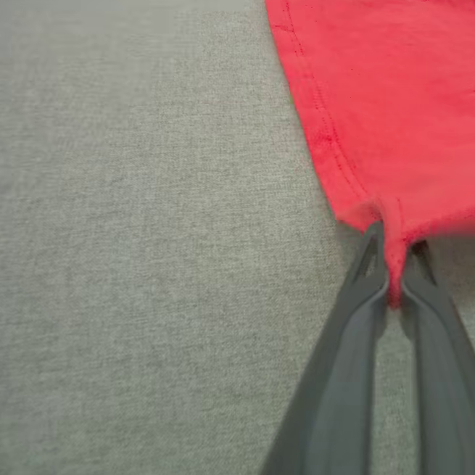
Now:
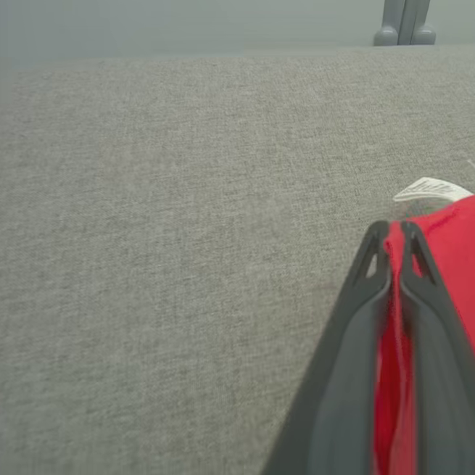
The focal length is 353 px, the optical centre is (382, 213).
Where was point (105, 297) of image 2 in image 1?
[152, 27]
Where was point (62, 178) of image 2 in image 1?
out of view
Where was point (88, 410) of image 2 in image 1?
[138, 54]
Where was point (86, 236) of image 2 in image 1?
[145, 11]
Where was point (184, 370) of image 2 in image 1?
[188, 48]
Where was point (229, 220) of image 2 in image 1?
[223, 11]
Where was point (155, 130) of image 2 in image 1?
out of view
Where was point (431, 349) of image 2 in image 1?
on the gripper
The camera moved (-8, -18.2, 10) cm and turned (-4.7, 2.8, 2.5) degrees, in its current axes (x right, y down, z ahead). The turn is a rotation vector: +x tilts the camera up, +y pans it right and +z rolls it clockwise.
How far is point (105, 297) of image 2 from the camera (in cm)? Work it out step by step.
Same point in image 1: (152, 27)
Lens distortion: too large to triangulate
Depth ≈ 13.4 cm
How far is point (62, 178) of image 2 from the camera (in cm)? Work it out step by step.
Same point in image 1: out of view, so can't triangulate
Depth ≈ 16.4 cm
